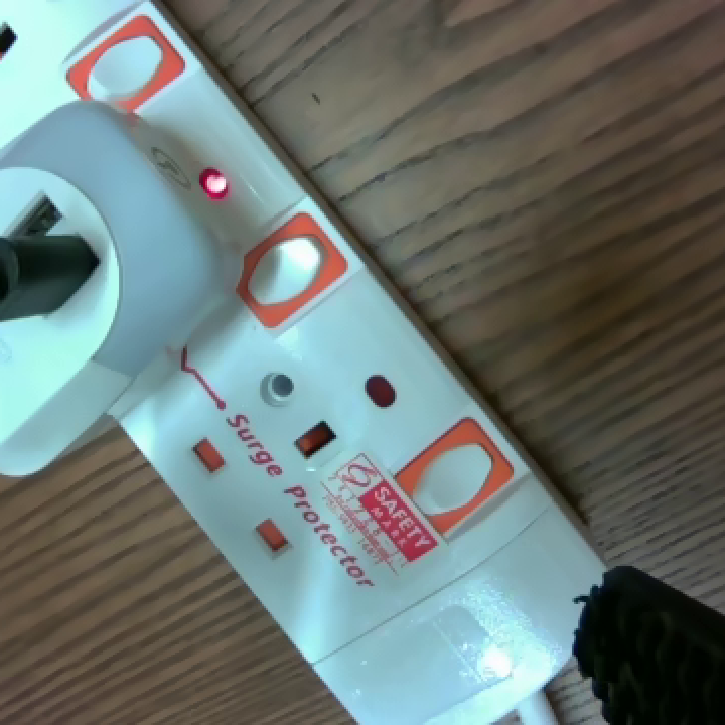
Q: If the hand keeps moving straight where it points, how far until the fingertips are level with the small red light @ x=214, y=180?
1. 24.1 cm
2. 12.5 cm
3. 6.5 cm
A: 3
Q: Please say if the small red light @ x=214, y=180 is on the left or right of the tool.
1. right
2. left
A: 2
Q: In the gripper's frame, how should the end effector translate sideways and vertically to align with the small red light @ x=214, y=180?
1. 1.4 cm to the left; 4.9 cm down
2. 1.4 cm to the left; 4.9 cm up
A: 2
